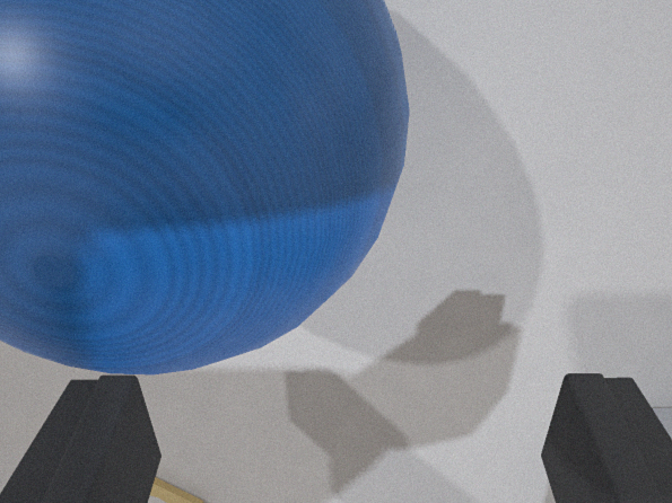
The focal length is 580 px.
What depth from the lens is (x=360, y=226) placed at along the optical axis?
6.5cm

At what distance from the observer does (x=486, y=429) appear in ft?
0.547

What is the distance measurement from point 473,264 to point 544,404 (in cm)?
5.4

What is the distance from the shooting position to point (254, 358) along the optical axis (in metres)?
0.152

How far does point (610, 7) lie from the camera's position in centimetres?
10.0

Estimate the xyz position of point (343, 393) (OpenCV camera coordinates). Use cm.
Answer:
(0.2, 3.9, 15.9)

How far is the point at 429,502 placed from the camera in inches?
7.43

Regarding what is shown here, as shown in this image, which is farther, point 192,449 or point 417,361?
point 192,449

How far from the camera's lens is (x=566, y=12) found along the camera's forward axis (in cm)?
10.1

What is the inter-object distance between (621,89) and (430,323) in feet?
0.218

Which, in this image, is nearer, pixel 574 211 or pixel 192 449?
pixel 574 211

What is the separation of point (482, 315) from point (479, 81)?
58 millimetres

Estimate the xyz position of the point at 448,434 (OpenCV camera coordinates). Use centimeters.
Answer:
(3.3, 5.3, 16.8)

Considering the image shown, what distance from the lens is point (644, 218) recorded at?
0.125 metres

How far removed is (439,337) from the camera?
0.146 m

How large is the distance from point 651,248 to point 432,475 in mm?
95

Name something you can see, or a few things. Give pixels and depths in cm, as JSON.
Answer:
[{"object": "ball", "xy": [180, 161], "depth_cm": 4.8}]
